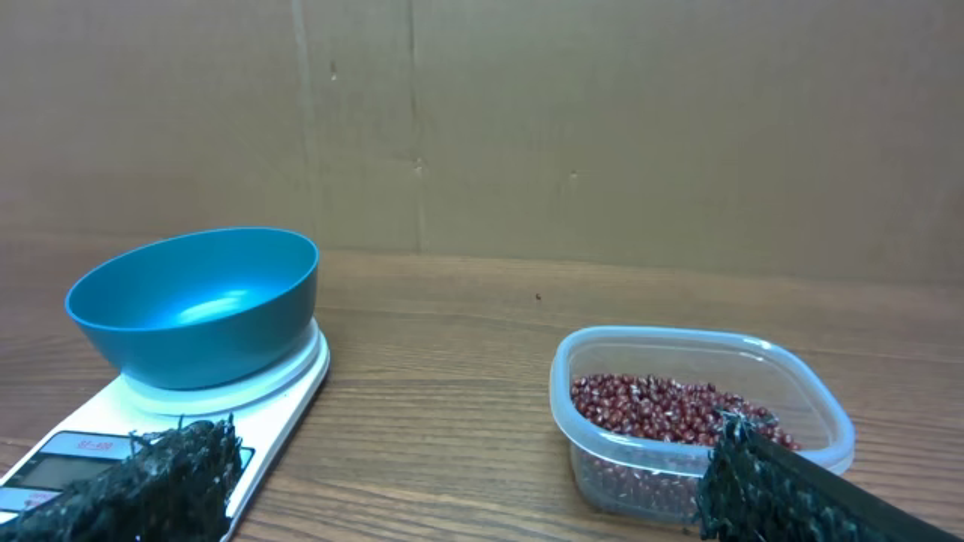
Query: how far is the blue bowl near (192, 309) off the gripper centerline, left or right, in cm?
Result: 24.7cm to the left
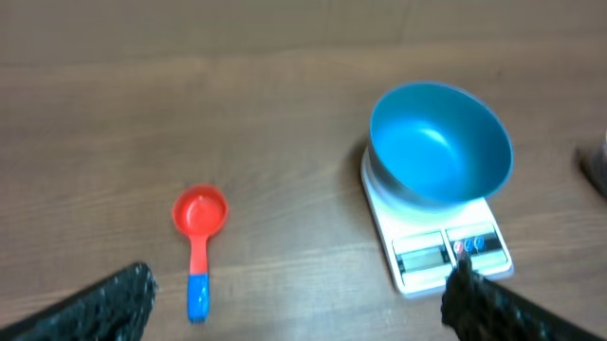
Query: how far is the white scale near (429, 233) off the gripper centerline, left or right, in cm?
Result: 15.7cm to the right
